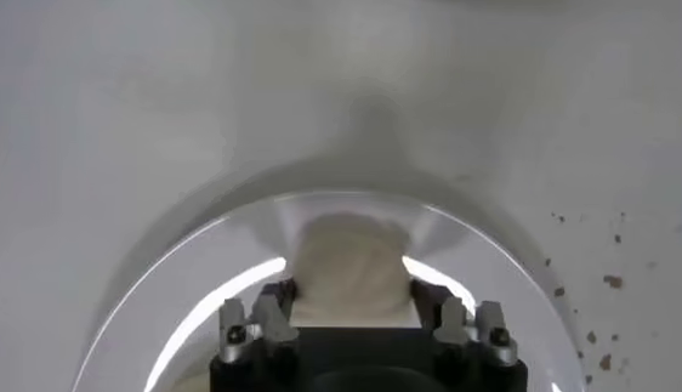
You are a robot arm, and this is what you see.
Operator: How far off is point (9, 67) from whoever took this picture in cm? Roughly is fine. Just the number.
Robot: 24
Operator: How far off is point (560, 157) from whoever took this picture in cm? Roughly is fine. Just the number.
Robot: 27
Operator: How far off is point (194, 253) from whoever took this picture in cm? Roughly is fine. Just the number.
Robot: 23
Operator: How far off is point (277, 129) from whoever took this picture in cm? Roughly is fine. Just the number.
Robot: 26
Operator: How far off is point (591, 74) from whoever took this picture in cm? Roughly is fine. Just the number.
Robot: 28
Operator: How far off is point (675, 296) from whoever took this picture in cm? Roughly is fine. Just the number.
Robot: 28
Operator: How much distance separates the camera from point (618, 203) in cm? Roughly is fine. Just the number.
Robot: 28
